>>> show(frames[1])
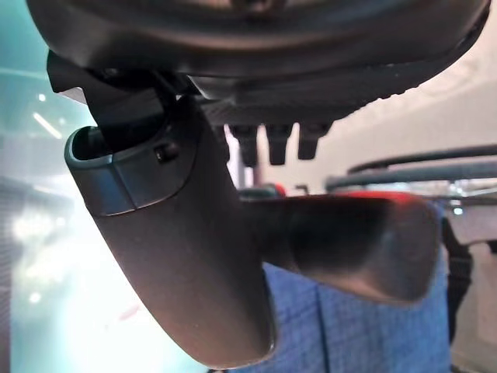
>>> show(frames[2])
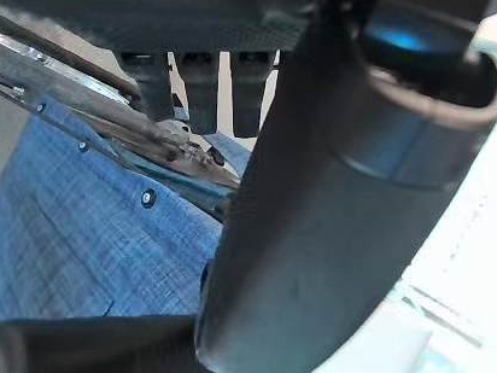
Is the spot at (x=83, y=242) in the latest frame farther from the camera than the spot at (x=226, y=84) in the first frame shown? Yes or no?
Yes.
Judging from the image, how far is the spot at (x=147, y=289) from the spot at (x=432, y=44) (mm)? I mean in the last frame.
About 248 millimeters.
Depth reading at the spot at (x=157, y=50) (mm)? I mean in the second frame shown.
About 75 millimeters.
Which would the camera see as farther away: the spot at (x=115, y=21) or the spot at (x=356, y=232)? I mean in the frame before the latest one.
The spot at (x=356, y=232).
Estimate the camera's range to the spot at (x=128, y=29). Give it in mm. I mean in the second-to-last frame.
About 45 millimeters.
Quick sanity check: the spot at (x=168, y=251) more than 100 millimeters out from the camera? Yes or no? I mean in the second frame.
Yes.
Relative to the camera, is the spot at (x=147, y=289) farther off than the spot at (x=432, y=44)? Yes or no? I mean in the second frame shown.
Yes.
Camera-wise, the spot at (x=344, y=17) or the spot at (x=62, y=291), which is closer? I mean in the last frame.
The spot at (x=344, y=17).
